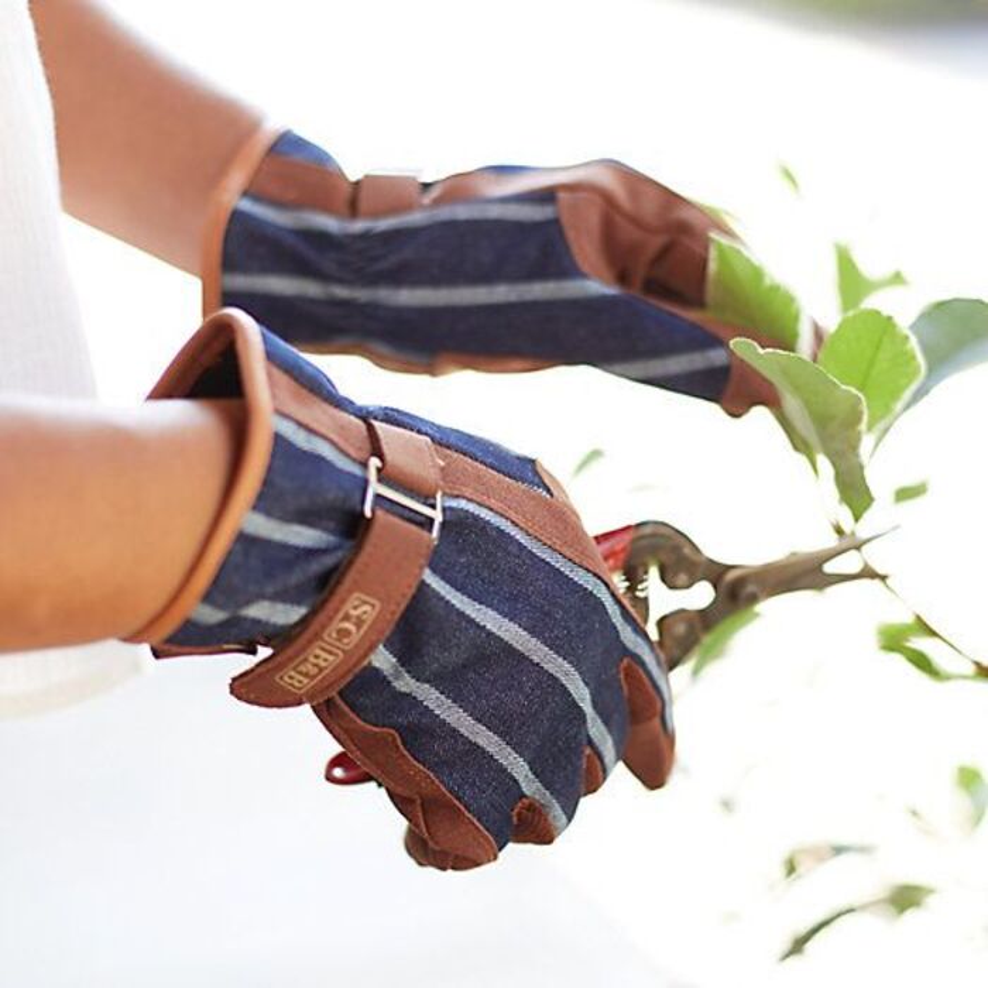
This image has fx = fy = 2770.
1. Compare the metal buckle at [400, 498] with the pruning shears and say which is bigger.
Between the metal buckle at [400, 498] and the pruning shears, the physically larger object is the pruning shears.
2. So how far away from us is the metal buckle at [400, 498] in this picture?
The estimated depth of the metal buckle at [400, 498] from the camera is 83.6 centimetres.
